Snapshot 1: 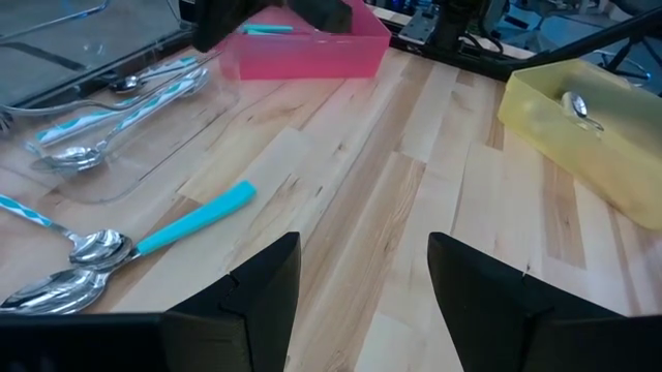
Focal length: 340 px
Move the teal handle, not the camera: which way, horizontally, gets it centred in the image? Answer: Right.
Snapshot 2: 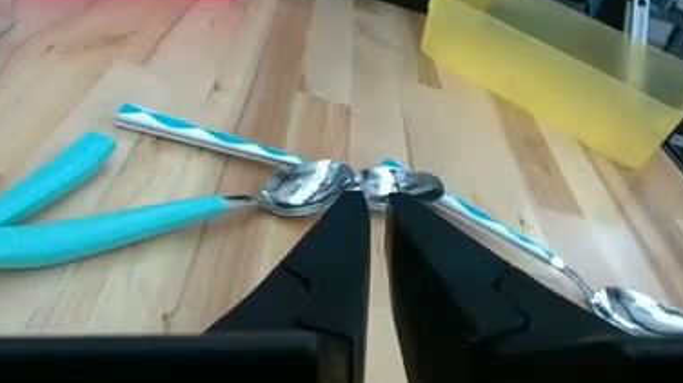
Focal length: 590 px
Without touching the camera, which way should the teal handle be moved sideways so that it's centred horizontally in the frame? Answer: Right.
